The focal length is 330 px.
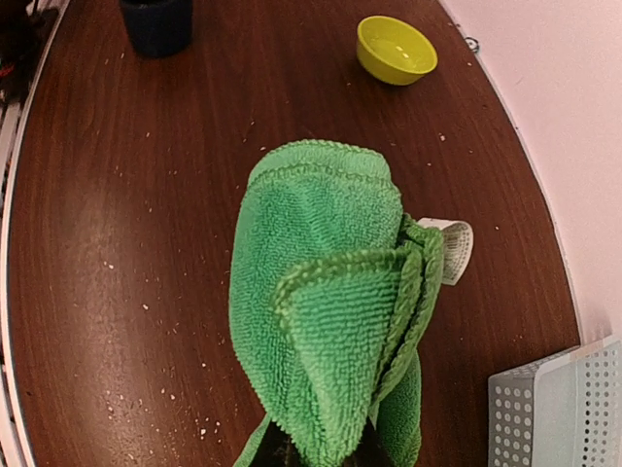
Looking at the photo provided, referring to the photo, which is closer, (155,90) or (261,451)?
(261,451)

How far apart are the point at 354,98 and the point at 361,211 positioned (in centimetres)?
34.3

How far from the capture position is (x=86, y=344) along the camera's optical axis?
0.24 meters

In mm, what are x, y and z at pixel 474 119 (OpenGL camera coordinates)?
(240, 170, -439)

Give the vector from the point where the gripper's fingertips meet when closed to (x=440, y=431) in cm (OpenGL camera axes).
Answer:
(13.0, -15.5, -19.4)

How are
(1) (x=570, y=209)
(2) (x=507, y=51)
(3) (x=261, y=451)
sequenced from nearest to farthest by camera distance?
(3) (x=261, y=451), (1) (x=570, y=209), (2) (x=507, y=51)

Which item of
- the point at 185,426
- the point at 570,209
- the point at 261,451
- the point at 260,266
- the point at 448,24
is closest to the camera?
the point at 261,451

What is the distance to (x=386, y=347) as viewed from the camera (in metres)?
0.07

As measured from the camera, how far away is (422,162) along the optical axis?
0.38 metres

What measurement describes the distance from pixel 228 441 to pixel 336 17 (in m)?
0.57

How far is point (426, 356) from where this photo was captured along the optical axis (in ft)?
1.01

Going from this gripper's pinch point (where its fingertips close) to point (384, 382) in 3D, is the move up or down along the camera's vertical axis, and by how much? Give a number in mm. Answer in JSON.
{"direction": "up", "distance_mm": 18}

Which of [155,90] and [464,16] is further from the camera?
[464,16]

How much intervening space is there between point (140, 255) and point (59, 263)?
0.09 m

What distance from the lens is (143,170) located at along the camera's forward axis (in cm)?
29.8

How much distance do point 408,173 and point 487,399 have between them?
0.28 m

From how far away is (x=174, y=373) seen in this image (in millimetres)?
251

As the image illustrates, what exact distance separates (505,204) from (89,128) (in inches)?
20.84

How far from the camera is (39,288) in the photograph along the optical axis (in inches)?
9.32

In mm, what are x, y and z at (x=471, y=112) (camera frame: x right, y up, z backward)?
(238, 182, -443)

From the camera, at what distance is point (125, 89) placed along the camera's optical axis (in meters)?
0.32

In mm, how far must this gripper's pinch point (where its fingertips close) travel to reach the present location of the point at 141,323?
228

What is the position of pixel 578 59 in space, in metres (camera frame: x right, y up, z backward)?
(0.392, 0.256, -0.335)

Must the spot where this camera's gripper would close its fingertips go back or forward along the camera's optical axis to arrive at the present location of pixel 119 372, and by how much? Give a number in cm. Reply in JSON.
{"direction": "forward", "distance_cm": 14.5}

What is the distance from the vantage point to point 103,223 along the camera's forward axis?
0.27m

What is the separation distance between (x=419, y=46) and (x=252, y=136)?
0.906 ft
